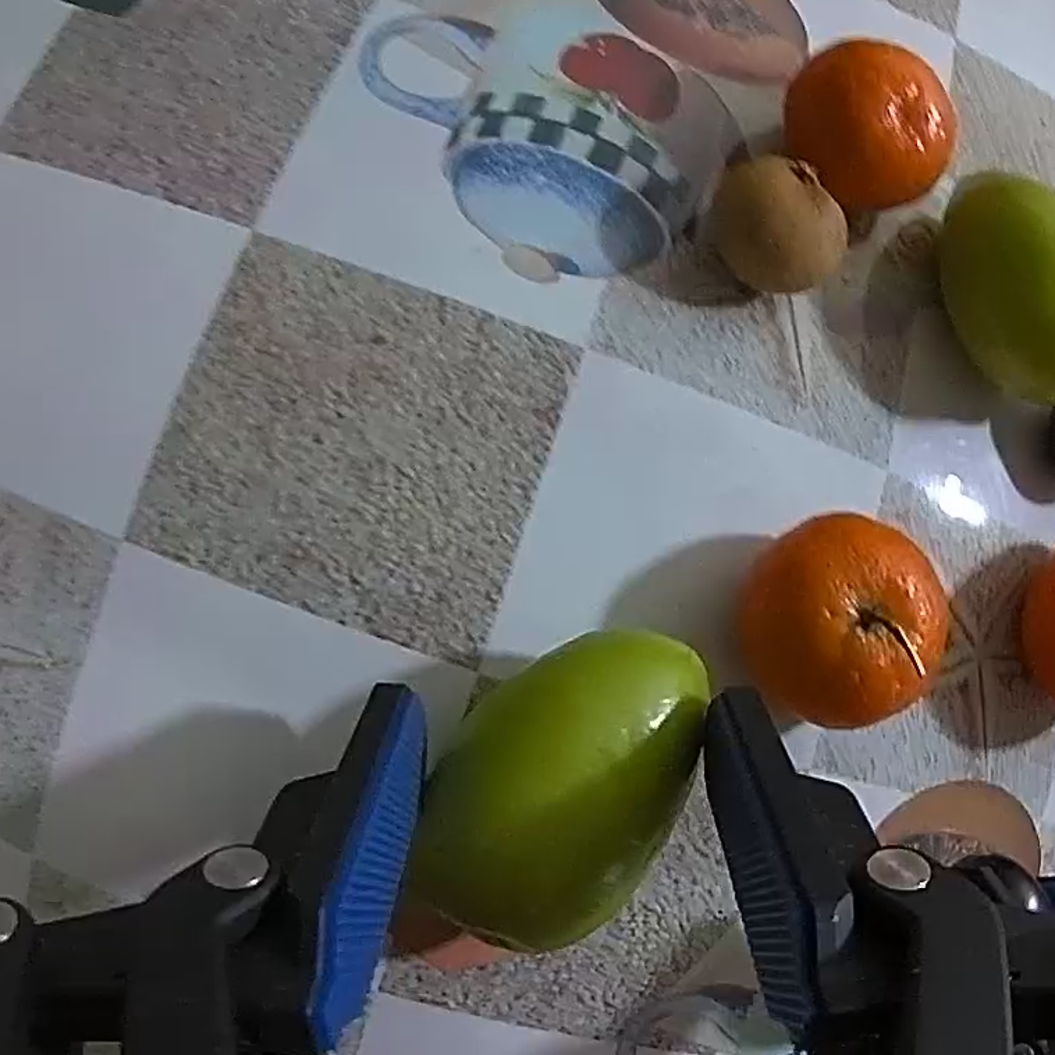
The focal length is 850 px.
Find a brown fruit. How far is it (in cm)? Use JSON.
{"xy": [777, 227], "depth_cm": 14.2}
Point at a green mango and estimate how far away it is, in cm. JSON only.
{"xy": [560, 787], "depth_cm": 10.3}
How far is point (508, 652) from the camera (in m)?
0.143
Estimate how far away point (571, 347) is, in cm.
15.3
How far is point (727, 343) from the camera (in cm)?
16.0
